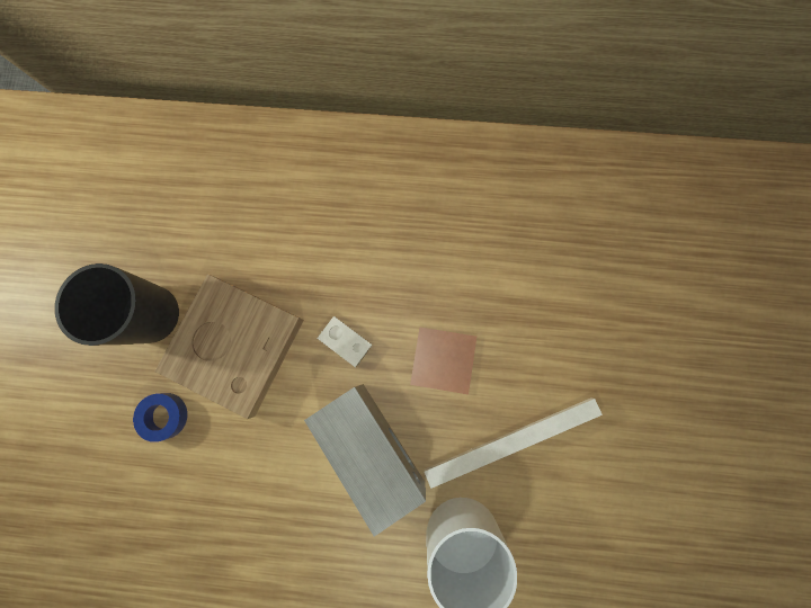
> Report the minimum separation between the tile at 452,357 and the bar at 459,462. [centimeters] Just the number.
6
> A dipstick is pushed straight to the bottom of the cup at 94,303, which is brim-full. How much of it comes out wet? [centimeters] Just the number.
10
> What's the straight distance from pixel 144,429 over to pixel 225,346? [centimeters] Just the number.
14
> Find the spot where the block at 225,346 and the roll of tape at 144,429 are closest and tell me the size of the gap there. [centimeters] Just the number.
2
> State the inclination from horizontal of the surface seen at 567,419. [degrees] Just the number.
1
